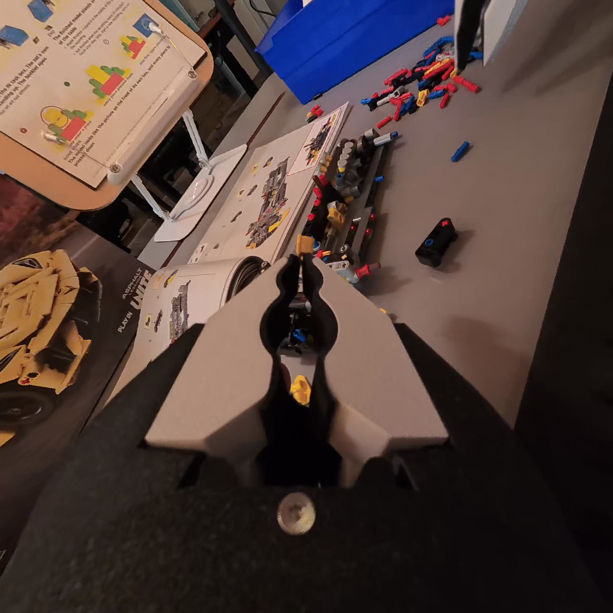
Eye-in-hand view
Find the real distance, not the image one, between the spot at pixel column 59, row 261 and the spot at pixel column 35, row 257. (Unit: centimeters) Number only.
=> 2.3
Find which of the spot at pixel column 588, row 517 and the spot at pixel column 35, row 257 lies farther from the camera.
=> spot at pixel column 35, row 257
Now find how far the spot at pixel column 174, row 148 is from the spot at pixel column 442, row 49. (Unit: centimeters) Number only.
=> 253.1
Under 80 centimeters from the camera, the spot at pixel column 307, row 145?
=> yes
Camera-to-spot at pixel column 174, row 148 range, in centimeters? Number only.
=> 235.8
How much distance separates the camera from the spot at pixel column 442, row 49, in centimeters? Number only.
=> 33.1
